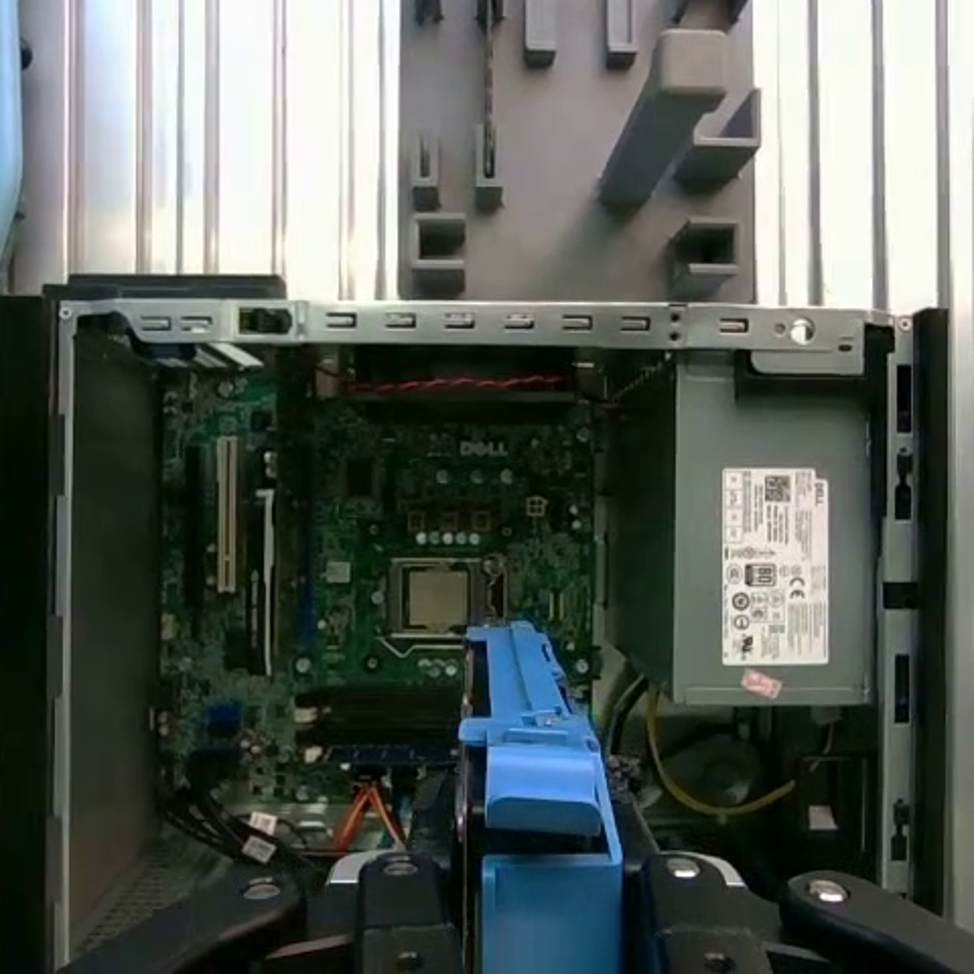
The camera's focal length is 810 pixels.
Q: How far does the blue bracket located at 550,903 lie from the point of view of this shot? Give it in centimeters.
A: 12.0 centimeters
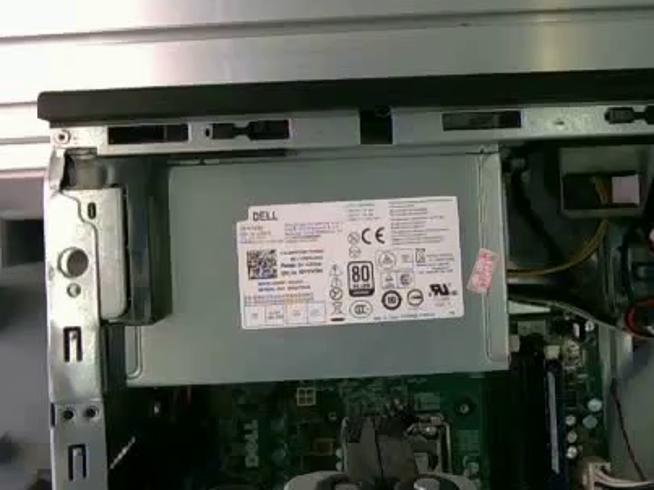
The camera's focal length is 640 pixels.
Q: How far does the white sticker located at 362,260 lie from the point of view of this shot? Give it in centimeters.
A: 22.3 centimeters
